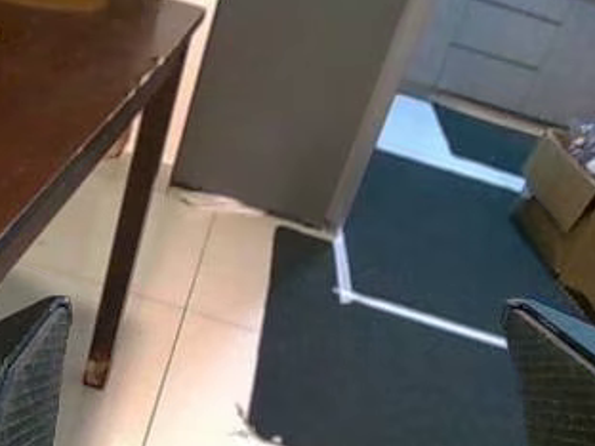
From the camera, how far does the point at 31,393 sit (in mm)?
89

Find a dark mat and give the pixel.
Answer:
(431, 364)

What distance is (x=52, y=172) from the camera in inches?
17.74

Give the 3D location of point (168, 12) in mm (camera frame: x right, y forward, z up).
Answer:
(-157, 926, 256)

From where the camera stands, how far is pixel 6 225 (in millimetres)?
381

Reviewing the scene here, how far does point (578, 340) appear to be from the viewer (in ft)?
0.32

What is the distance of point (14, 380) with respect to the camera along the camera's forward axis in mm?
84

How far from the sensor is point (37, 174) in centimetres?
44.2

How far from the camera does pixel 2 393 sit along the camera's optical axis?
8.1cm

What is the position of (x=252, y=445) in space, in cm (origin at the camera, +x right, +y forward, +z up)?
(-7.5, 125.6, -36.1)

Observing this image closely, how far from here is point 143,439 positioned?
1.18m
